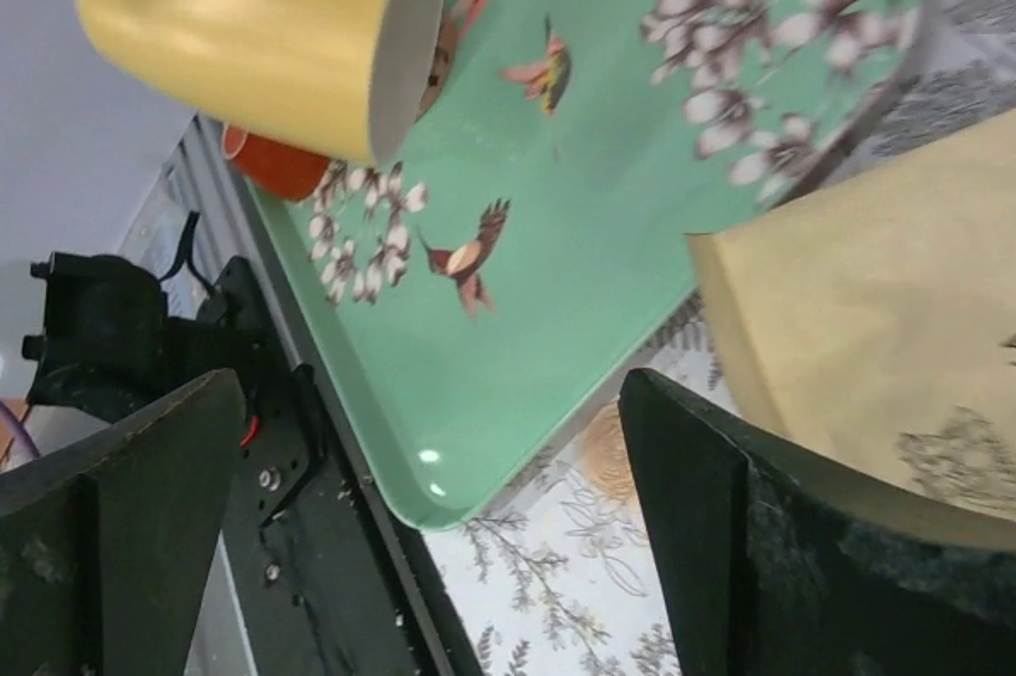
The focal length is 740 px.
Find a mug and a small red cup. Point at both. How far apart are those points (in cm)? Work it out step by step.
Mug: at (275, 29), depth ≈ 20.6 cm
Small red cup: at (285, 167), depth ≈ 48.7 cm
Gap across the image ≈ 5.5 cm
Depth gap = 48.7 - 20.6 = 28.1 cm
Total distance = √(gap across the image² + depth gap²) = √(5.5² + 28.1²) = 28.6 cm
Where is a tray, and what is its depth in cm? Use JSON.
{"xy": [686, 17], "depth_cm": 31.7}
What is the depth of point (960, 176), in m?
0.202
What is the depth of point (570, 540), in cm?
30.4
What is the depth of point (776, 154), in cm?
27.4
